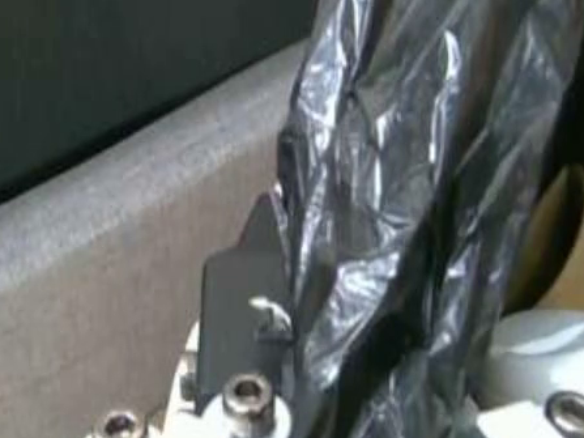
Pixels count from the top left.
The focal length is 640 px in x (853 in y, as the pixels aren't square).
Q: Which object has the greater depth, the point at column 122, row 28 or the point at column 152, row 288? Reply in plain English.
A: The point at column 152, row 288, by depth.
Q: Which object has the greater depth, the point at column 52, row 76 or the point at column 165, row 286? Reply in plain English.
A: The point at column 165, row 286, by depth.
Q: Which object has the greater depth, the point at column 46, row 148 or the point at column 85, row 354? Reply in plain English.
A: The point at column 85, row 354, by depth.
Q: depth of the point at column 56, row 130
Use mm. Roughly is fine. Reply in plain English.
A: It's about 368 millimeters away.
